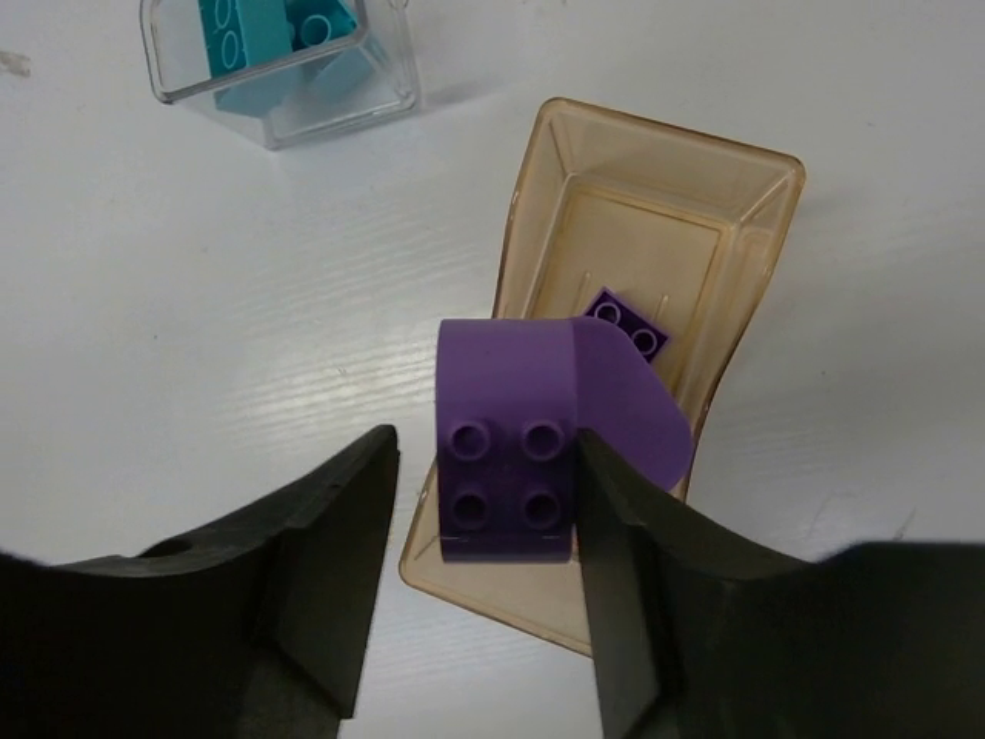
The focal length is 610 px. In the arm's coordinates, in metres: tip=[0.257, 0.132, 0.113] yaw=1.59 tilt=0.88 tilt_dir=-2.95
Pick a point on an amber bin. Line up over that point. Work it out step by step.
Amber bin: at (654, 211)
Spot straight below the gripper: (482, 442)
Error right in the picture ~ 0.043 m
Error up in the picture ~ 0.079 m
Picture right, in the arm's axes = (cos(yaw), sin(yaw)) = (cos(1.59), sin(1.59)) = (-0.019, 1.000)
Picture up, in the arm's axes = (-sin(yaw), cos(yaw)) = (-1.000, -0.019)
Move = error right * picture right + error up * picture up = 0.043 * (-0.019, 1.000) + 0.079 * (-1.000, -0.019) = (-0.080, 0.041) m
Target = tip + move = (0.257, 0.132) + (-0.080, 0.041) = (0.177, 0.173) m
Length of the move = sqrt((-0.080)**2 + 0.041**2) = 0.090 m
Lined up already (within 0.02 m)? 0.090 >= 0.02, so no
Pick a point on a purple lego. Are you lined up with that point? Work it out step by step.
Purple lego: at (508, 384)
Spot straight below the gripper: (482, 442)
Error right in the picture ~ 0.008 m
Error up in the picture ~ 0.016 m
Picture right, in the arm's axes = (cos(yaw), sin(yaw)) = (cos(1.59), sin(1.59)) = (-0.019, 1.000)
Picture up, in the arm's axes = (-sin(yaw), cos(yaw)) = (-1.000, -0.019)
Move = error right * picture right + error up * picture up = 0.008 * (-0.019, 1.000) + 0.016 * (-1.000, -0.019) = (-0.016, 0.008) m
Target = tip + move = (0.257, 0.132) + (-0.016, 0.008) = (0.241, 0.140) m
Length of the move = sqrt((-0.016)**2 + 0.008**2) = 0.018 m
Lined up (within 0.02 m)? 0.018 < 0.02, so yes
